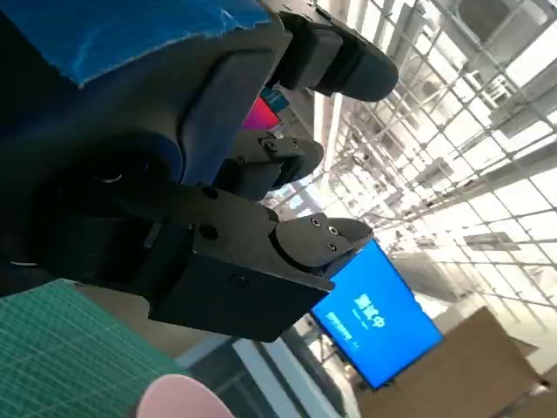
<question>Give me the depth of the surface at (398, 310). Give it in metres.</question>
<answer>Approximately 1.19 metres.</answer>
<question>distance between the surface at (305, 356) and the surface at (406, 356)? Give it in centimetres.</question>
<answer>Approximately 37 centimetres.</answer>
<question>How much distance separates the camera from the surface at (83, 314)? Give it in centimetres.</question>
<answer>Approximately 42 centimetres.</answer>
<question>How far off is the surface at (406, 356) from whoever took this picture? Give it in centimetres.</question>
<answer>Approximately 121 centimetres.</answer>
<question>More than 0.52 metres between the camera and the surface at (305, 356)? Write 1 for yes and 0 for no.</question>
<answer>1</answer>
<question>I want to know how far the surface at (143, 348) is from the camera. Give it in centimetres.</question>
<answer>Approximately 49 centimetres.</answer>
